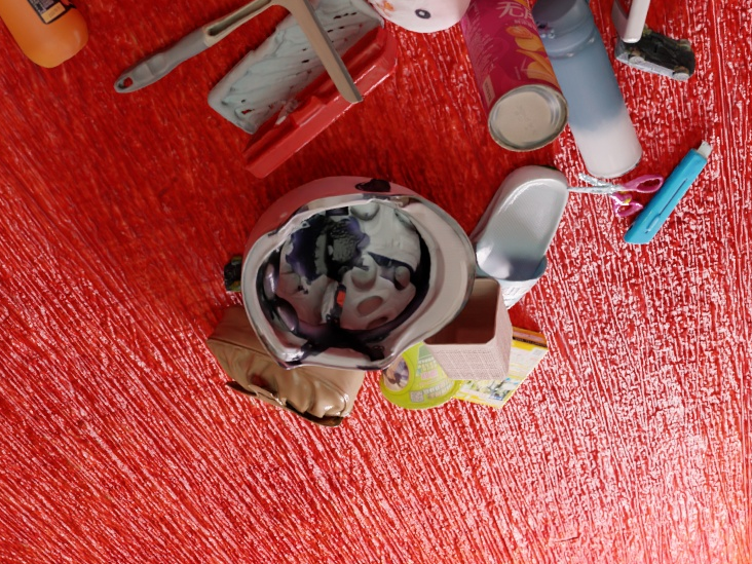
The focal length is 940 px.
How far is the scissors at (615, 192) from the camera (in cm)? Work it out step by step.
Edges: (567, 189), (657, 191)
Real span across the line of sight: about 10.4 cm
Span in pixels = sqrt((657 - 567)^2 + (191 - 189)^2) = 90 px
Depth = focal length * real span / span in pixels = 940 * 10.4 / 90 = 108.6 cm
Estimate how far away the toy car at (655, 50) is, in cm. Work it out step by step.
Edges: (616, 41), (695, 64)
Real span across the line of sight: about 8.5 cm
Span in pixels = sqrt((695 - 616)^2 + (64 - 41)^2) = 82 px
Depth = focal length * real span / span in pixels = 940 * 8.5 / 82 = 97.4 cm
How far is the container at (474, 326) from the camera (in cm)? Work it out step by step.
Edges: (476, 277), (475, 380)
Real span across the line of sight: about 12.4 cm
Span in pixels = sqrt((476 - 475)^2 + (380 - 277)^2) = 103 px
Depth = focal length * real span / span in pixels = 940 * 12.4 / 103 = 113.2 cm
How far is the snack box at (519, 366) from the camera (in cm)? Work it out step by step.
Edges: (540, 333), (474, 403)
Real span across the line of sight: about 13.4 cm
Span in pixels = sqrt((540 - 474)^2 + (403 - 333)^2) = 96 px
Depth = focal length * real span / span in pixels = 940 * 13.4 / 96 = 131.2 cm
